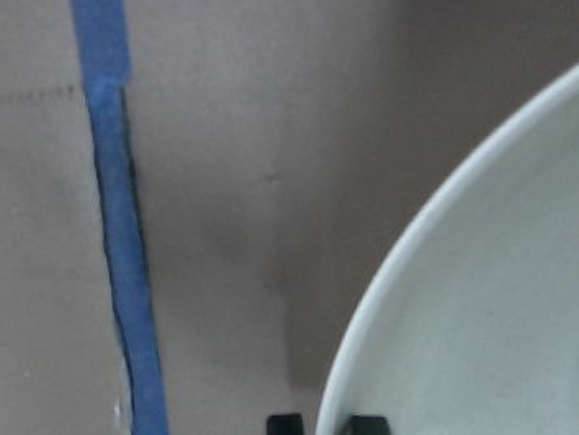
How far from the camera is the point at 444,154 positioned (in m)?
0.150

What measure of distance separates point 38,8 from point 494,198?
9.5cm

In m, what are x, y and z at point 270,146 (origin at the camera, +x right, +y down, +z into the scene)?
(-0.004, -0.014, 0.151)

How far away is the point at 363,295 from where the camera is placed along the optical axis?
0.161m

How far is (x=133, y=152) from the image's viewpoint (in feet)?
0.500

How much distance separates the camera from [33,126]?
0.151m

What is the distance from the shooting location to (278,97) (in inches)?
5.81

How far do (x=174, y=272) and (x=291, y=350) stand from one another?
0.031m

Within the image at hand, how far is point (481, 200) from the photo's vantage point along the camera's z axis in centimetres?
15.5

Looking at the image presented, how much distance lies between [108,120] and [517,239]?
3.40 inches

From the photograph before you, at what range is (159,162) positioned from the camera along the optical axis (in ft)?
0.501

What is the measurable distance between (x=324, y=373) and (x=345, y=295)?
20 mm

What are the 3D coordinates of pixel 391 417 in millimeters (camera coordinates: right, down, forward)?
(23, 45, 169)

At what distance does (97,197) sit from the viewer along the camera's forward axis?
0.156 metres

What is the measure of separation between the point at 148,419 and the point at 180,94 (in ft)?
0.249

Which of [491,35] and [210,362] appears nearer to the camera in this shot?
[491,35]

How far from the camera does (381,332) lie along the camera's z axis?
0.523 feet

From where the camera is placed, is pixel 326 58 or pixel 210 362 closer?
pixel 326 58

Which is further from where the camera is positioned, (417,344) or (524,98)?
(417,344)

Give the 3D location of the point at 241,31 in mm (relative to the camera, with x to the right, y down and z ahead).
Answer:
(-9, -34, 144)

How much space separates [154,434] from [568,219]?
0.103 meters
